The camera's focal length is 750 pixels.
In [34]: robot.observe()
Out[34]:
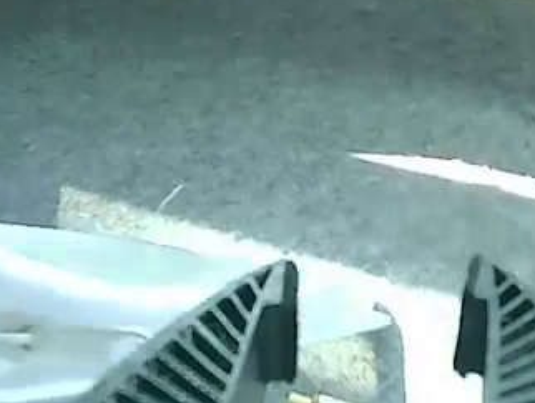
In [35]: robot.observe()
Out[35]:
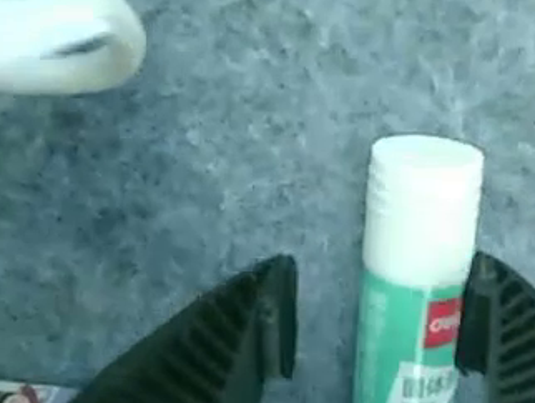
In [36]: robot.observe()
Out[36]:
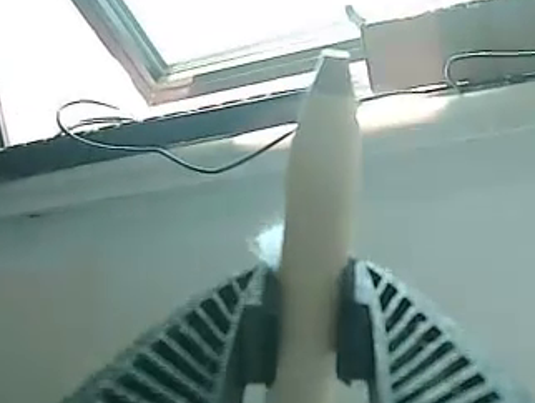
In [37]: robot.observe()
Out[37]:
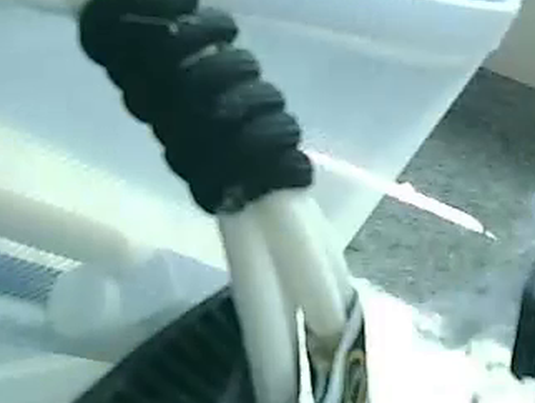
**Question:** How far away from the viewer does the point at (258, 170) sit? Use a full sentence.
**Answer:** The point at (258, 170) is at a depth of 8.9 cm.

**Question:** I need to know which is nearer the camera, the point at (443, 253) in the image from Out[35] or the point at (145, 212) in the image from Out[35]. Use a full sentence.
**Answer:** Of the point at (443, 253) in the image from Out[35] and the point at (145, 212) in the image from Out[35], the camera is closer to the point at (443, 253) in the image from Out[35].

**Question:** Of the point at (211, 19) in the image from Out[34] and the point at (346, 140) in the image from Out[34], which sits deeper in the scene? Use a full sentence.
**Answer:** Given the point at (211, 19) in the image from Out[34] and the point at (346, 140) in the image from Out[34], the farther one from the lens is the point at (211, 19) in the image from Out[34].

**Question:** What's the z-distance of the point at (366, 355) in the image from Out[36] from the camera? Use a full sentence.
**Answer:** The camera sees the point at (366, 355) in the image from Out[36] at a depth of 11.5 cm.

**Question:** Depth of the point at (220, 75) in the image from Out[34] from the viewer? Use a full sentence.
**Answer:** In camera coordinates, the point at (220, 75) in the image from Out[34] has a depth of 47.2 cm.

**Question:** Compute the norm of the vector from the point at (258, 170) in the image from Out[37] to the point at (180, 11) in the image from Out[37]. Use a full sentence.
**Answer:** The estimated distance from the point at (180, 11) in the image from Out[37] to the point at (258, 170) in the image from Out[37] is 2.2 cm.

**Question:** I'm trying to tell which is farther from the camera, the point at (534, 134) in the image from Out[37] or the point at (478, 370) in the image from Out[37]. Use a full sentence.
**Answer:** Of the two, the point at (534, 134) in the image from Out[37] and the point at (478, 370) in the image from Out[37], the farther is the point at (534, 134) in the image from Out[37].

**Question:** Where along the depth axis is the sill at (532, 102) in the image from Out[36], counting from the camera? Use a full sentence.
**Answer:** From the lens, the sill at (532, 102) in the image from Out[36] is about 42.3 cm away.

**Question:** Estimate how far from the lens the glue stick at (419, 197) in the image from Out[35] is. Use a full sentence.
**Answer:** By my estimate, the glue stick at (419, 197) in the image from Out[35] is 12.4 cm from the camera.

